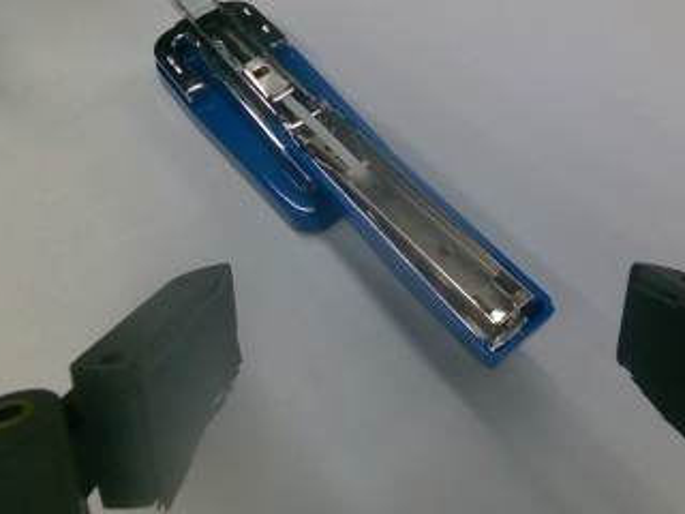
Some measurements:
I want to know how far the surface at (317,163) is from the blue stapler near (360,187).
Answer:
2.0 cm
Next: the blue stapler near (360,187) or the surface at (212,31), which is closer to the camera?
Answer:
the blue stapler near (360,187)
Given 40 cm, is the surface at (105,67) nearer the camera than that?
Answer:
yes
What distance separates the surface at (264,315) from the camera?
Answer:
16.7 cm
